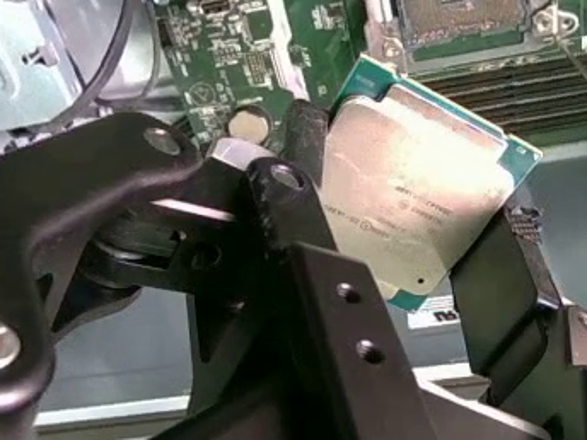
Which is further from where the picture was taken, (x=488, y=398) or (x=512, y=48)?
(x=512, y=48)

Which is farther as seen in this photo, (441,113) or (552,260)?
(552,260)

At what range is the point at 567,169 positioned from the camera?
32.8 centimetres

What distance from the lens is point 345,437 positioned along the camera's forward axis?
0.220ft

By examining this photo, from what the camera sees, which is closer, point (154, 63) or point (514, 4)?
point (514, 4)

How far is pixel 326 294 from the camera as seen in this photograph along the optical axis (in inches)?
3.37

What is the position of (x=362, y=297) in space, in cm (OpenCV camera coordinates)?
(0.9, 1.0, 8.9)

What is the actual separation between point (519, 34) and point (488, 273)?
0.201 metres

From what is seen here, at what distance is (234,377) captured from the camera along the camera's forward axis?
9.6cm

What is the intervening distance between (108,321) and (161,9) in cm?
14.6

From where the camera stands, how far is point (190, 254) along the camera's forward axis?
111mm

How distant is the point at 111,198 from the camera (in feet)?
0.305

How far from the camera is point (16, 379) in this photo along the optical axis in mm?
63

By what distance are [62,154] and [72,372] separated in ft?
0.692

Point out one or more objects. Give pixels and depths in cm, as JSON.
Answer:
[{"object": "cpu", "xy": [415, 193], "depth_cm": 14.7}]

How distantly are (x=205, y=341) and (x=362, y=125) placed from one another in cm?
5.6

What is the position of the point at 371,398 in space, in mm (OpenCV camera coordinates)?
(8, 19, 72)

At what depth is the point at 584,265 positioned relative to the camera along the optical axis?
26.8 centimetres
